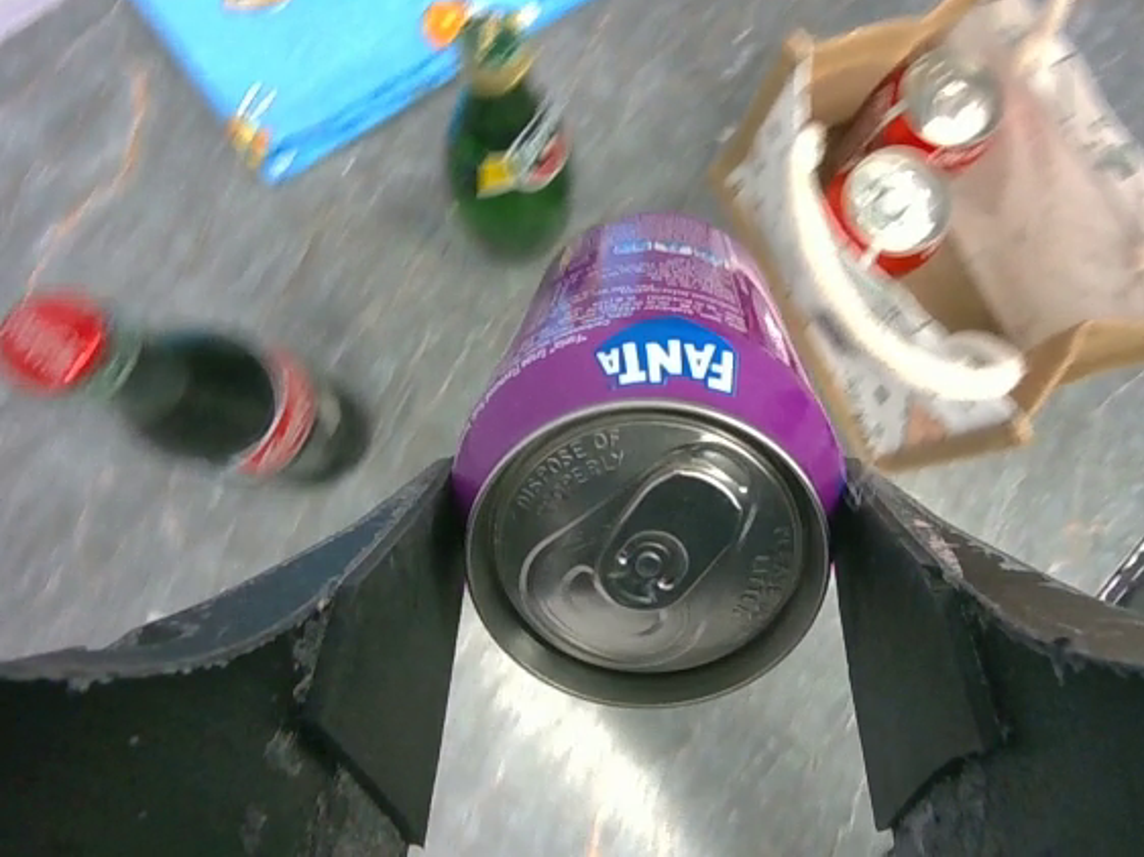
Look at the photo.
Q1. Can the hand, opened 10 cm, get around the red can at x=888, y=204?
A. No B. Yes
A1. B. Yes

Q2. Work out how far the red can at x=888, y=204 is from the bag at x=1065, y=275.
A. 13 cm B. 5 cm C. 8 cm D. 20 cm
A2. A. 13 cm

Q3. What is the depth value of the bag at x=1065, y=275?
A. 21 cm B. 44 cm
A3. B. 44 cm

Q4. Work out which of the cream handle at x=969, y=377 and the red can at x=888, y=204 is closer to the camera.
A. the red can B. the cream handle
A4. B. the cream handle

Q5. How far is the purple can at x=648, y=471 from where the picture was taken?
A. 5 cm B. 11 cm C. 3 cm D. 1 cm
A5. B. 11 cm

